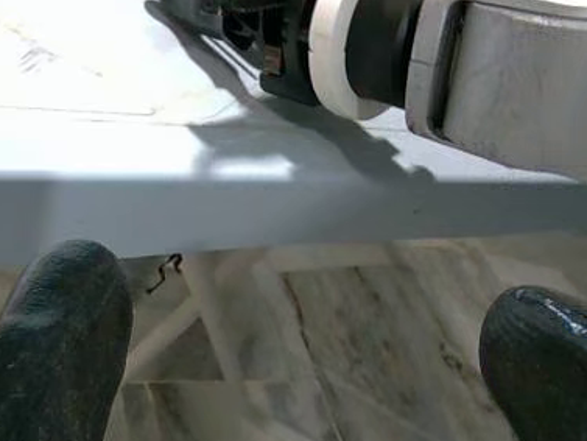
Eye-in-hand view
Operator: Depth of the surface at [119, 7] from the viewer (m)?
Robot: about 0.290 metres
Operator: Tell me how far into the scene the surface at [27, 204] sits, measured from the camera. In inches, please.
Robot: about 7.8 inches
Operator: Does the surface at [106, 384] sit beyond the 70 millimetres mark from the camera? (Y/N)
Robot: Y
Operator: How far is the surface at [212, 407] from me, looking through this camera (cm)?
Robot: about 94.7 centimetres
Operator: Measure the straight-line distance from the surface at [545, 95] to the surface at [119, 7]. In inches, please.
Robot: about 7.5 inches
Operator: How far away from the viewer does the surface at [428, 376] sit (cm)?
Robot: about 116.2 centimetres
